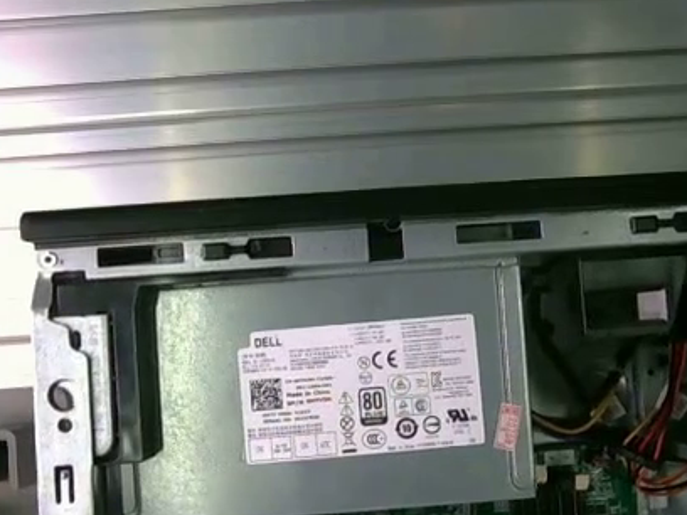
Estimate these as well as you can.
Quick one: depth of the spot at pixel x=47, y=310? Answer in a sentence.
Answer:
The depth is 0.202 m.
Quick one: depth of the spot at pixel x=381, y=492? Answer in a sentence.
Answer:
The depth is 0.209 m.
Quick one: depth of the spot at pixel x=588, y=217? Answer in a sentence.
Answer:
The depth is 0.210 m.
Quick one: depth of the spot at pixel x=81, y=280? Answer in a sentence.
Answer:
The depth is 0.208 m.
